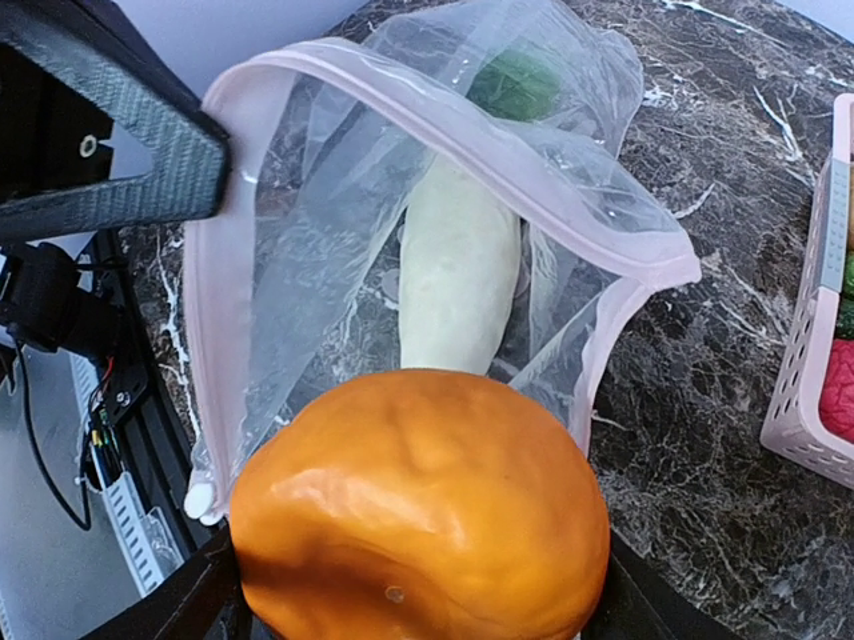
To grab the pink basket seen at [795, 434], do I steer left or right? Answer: right
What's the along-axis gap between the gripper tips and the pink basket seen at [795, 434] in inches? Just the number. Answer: 2.2
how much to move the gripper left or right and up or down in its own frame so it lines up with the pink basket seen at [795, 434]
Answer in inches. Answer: 6.8 to the right; 1.0 down
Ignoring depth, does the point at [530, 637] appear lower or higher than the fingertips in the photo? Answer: lower
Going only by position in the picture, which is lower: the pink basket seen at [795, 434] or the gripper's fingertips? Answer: the gripper's fingertips
